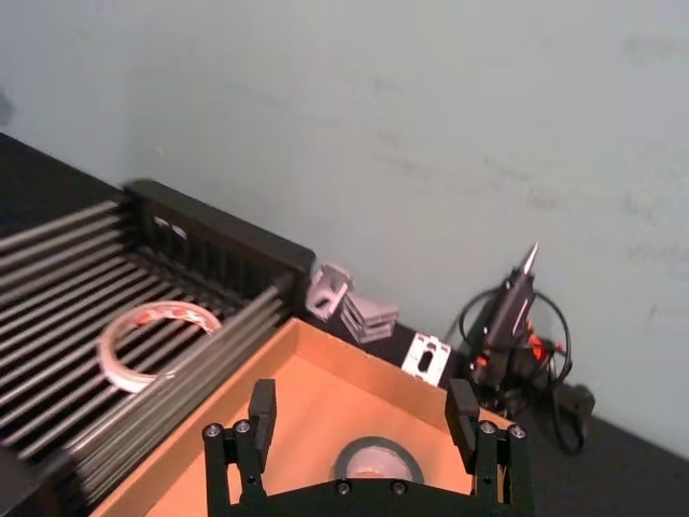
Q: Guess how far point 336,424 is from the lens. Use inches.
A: The range from the camera to point 336,424 is 13.0 in.
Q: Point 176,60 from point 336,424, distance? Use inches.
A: The distance from point 176,60 to point 336,424 is 16.3 in.
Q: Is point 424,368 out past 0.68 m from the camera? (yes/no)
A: no
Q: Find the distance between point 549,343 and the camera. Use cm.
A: The depth of point 549,343 is 35.4 cm.
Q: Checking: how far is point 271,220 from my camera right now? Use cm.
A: Point 271,220 is at a depth of 48.9 cm.
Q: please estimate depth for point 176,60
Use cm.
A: Relative to the camera, point 176,60 sits at a depth of 46.1 cm.
